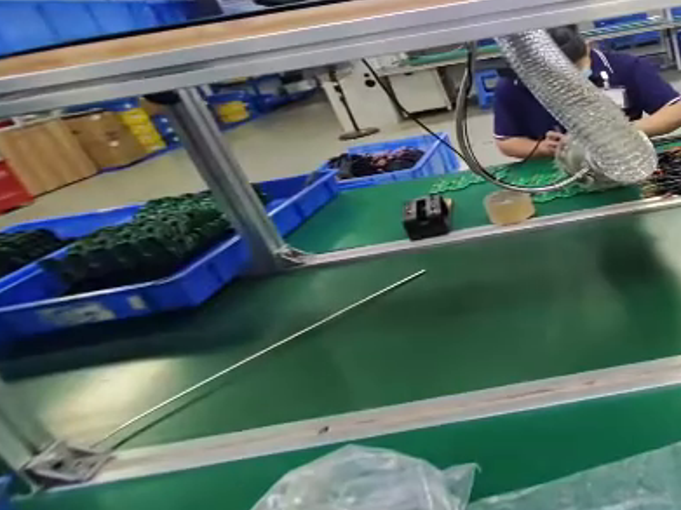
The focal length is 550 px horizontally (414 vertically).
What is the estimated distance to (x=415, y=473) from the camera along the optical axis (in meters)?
0.453

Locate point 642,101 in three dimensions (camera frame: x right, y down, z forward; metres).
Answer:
(0.685, -0.462, 1.223)

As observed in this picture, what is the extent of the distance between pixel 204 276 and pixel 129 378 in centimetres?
24.6

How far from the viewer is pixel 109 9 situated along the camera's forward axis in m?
0.657

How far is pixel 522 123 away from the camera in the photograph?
1.396 m

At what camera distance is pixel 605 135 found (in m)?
0.677

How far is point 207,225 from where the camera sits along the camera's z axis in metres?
1.383

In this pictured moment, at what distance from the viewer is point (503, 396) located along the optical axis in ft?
2.058

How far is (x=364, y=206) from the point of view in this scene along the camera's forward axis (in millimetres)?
1414

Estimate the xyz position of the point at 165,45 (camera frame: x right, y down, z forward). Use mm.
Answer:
(-134, -210, 490)

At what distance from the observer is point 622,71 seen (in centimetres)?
120.2

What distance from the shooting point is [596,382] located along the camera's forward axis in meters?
0.585

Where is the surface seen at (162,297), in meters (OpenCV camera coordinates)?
(-0.249, 0.069, 1.183)

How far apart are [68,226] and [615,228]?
1369 mm
